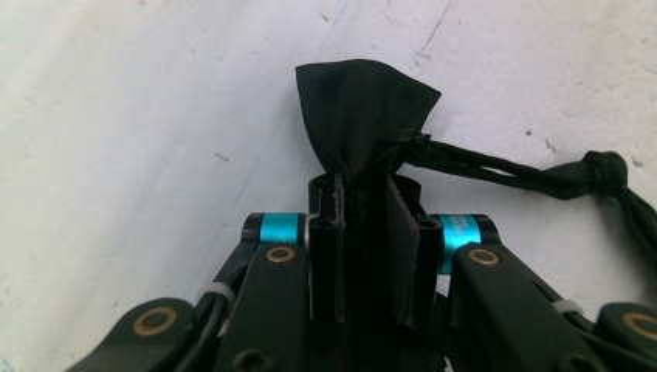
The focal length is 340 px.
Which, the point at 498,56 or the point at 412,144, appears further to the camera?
the point at 498,56

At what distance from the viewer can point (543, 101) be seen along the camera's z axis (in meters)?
0.122

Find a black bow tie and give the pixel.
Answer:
(358, 117)

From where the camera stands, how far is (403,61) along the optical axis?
0.124 m

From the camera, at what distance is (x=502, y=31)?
12.6 cm

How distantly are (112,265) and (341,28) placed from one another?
11.7cm

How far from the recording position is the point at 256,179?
0.383ft

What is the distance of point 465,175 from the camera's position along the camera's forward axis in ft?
0.300

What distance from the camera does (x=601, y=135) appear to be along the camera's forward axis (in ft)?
0.392

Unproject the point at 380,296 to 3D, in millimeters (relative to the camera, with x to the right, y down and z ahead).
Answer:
(13, 28, 83)

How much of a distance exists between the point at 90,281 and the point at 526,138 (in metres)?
0.158

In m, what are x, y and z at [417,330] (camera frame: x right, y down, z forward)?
(0.022, 0.035, 0.080)

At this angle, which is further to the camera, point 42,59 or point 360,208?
point 42,59

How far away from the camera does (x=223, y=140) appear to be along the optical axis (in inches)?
4.69

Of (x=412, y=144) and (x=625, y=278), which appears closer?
(x=412, y=144)

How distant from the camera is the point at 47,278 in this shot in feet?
0.365

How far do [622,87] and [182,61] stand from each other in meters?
0.163
